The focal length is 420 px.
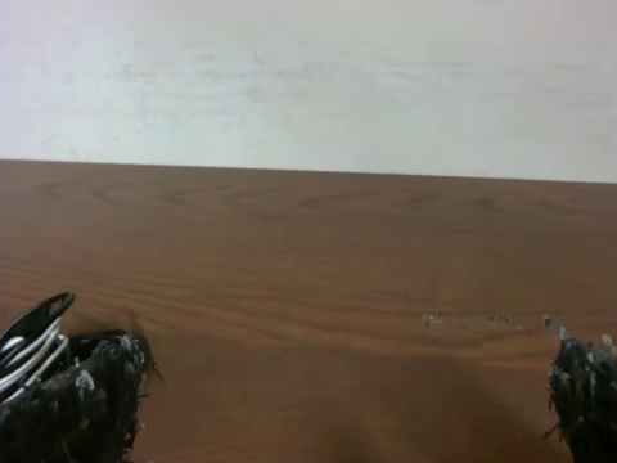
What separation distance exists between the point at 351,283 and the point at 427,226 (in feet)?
0.450

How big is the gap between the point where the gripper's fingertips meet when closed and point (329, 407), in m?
0.207

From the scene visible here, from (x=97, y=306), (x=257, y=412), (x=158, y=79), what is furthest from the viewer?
(x=158, y=79)

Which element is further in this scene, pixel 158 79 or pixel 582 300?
pixel 158 79

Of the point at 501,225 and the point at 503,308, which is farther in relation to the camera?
the point at 501,225

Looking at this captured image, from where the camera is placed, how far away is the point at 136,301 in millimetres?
393

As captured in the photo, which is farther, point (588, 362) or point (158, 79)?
point (158, 79)

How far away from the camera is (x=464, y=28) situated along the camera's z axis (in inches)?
19.50

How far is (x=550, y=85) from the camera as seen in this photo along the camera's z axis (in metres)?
0.504

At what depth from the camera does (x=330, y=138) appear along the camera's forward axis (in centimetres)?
60.4

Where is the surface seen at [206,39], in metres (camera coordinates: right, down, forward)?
(-0.138, -0.261, 0.573)

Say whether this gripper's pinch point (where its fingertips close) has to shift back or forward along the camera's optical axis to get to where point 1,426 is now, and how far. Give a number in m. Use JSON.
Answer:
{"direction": "back", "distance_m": 0.032}

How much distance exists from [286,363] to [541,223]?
0.345 metres

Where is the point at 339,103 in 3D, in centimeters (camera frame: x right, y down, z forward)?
(4.5, -17.7, 57.6)

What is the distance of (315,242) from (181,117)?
0.323 metres

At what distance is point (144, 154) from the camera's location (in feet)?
2.260

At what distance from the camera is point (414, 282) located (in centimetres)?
39.2

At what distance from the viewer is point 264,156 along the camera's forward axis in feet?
2.108

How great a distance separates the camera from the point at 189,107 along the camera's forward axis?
629mm

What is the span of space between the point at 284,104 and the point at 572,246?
408 millimetres

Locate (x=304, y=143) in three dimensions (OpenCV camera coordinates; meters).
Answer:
(-0.006, -0.130, 0.618)

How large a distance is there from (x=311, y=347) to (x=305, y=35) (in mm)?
406

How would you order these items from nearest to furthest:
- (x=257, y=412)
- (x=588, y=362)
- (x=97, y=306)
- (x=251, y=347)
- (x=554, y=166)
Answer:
(x=588, y=362) < (x=257, y=412) < (x=251, y=347) < (x=97, y=306) < (x=554, y=166)

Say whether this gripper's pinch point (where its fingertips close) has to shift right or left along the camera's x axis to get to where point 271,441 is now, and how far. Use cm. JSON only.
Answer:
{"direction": "left", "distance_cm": 2.9}

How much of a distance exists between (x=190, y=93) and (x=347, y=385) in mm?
489

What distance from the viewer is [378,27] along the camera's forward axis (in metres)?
0.517

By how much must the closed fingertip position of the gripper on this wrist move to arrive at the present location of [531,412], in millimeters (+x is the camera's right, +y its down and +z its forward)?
(142, 86, 172)
